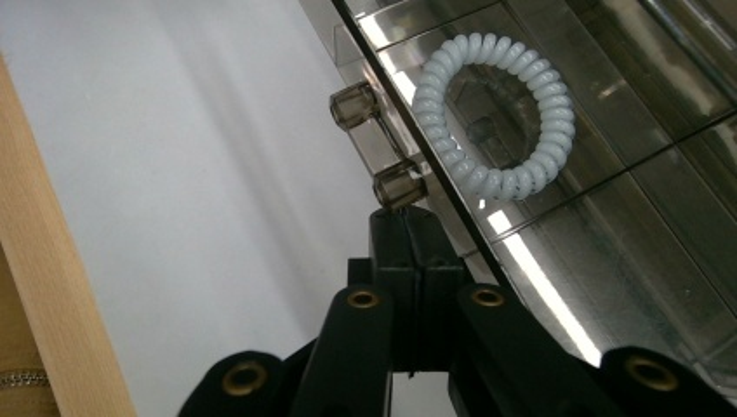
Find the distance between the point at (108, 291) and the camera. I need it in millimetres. 168 millimetres
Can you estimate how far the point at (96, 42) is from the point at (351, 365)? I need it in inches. 9.1 inches
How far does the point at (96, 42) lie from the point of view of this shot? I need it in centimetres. 20.0 centimetres
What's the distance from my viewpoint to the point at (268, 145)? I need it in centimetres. 19.1 centimetres
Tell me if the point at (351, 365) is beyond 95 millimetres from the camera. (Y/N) N
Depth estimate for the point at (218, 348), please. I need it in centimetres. 16.4 centimetres
